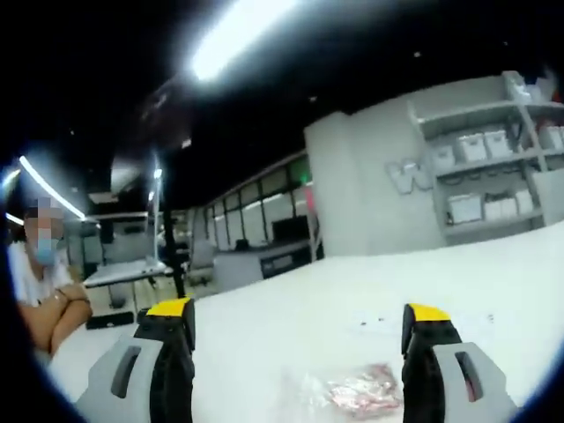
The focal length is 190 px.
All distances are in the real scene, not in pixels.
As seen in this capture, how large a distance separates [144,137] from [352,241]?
247.9cm

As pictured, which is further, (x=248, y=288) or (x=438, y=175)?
(x=438, y=175)

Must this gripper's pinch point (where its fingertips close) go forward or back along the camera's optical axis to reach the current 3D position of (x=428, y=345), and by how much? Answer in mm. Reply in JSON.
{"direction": "back", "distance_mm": 74}

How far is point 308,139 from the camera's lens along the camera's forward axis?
289.8 cm

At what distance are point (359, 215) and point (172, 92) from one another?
240.2 cm

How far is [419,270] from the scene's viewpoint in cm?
47.7

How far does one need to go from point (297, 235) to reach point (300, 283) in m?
2.387

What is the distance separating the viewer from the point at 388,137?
2227 mm

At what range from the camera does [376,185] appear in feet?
7.799

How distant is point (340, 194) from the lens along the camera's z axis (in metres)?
2.568

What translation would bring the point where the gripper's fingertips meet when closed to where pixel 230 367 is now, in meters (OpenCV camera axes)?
(-0.103, 0.161, 0.069)

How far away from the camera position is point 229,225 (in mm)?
5118

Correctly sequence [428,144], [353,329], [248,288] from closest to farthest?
[353,329], [248,288], [428,144]

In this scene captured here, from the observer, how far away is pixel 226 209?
519.3 cm

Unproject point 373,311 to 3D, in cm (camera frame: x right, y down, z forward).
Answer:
(16.1, 18.6, 32.1)

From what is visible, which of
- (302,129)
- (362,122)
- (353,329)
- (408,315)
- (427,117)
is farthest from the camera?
(302,129)

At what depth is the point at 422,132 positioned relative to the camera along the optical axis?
1619 millimetres

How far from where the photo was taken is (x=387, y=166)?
89.45 inches

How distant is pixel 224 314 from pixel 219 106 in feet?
9.083

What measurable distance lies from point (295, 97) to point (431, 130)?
6.215 feet

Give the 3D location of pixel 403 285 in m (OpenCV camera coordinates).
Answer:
(0.288, 0.173, 0.411)

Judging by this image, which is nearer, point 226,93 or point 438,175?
point 438,175

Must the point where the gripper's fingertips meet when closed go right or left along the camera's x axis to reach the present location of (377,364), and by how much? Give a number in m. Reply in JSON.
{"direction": "right", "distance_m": 0.084}

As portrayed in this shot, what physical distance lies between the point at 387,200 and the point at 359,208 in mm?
401

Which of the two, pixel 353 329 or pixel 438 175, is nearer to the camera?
pixel 353 329

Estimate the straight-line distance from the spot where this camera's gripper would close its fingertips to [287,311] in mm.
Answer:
321

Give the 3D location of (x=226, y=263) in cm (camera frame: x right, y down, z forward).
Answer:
(-92.5, 60.9, 239.6)
